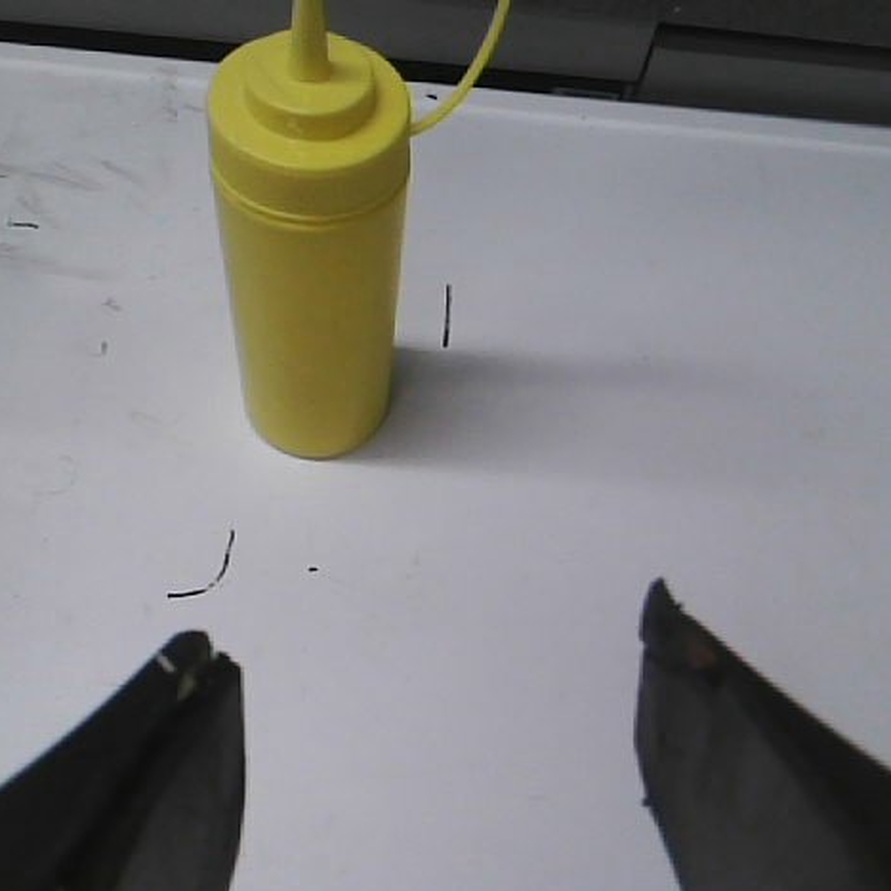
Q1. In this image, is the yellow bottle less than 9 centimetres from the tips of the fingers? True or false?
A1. False.

